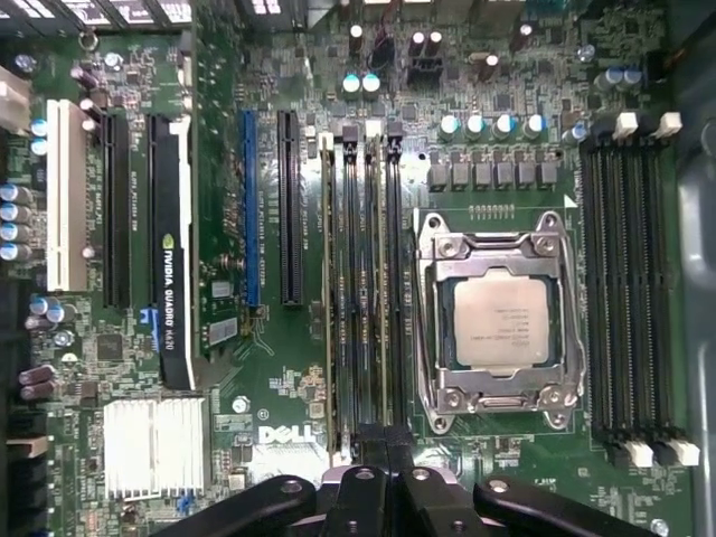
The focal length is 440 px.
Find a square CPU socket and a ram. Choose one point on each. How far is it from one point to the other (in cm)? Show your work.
Square CPU socket: pixel (498, 324), depth ≈ 20.3 cm
Ram: pixel (384, 281), depth ≈ 20.8 cm
Gap across the image ≈ 5.6 cm
Depth gap = 20.8 - 20.3 = 0.5 cm
Distance = √(gap across the image² + depth gap²) = √(5.6² + 0.5²) = 5.6 cm
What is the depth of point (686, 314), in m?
0.21
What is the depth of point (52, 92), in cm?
21.1
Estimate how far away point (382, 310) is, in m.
0.21
